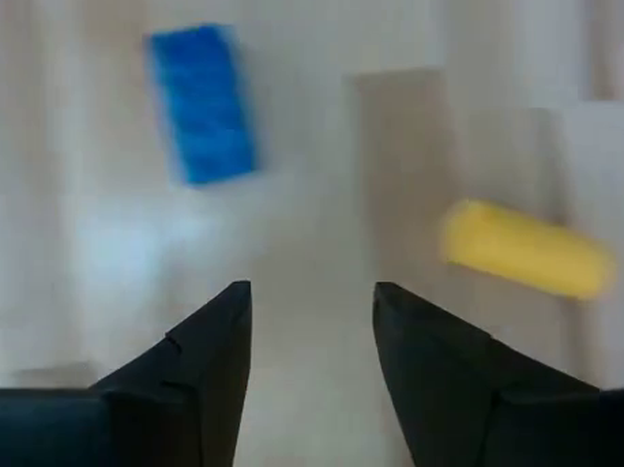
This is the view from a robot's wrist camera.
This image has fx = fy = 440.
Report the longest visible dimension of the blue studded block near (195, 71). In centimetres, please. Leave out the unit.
6.4
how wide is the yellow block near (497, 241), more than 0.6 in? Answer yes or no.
Yes
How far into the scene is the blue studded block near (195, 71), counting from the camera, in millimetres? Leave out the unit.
182
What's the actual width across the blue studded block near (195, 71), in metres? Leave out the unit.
0.033
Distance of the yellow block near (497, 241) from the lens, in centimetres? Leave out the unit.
18.1
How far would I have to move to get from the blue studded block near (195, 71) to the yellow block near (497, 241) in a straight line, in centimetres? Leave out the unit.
14.3
